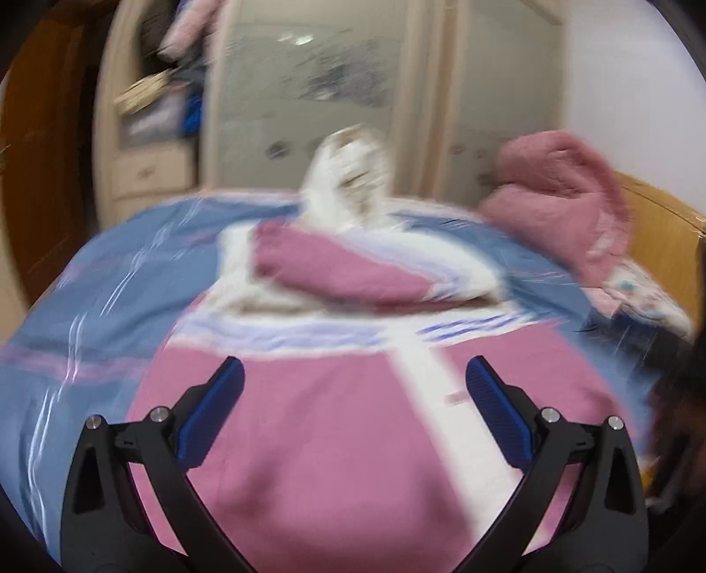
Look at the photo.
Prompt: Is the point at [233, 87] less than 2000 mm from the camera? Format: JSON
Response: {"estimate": true}

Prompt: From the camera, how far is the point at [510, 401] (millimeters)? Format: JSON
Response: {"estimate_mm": 75}

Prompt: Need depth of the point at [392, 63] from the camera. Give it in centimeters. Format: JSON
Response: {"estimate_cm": 86.0}

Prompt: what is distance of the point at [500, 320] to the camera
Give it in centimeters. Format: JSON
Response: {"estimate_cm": 37.3}

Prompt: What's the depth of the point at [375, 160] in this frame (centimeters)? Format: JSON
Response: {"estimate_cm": 61.7}

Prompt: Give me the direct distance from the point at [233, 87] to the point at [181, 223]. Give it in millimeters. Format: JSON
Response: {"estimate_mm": 666}

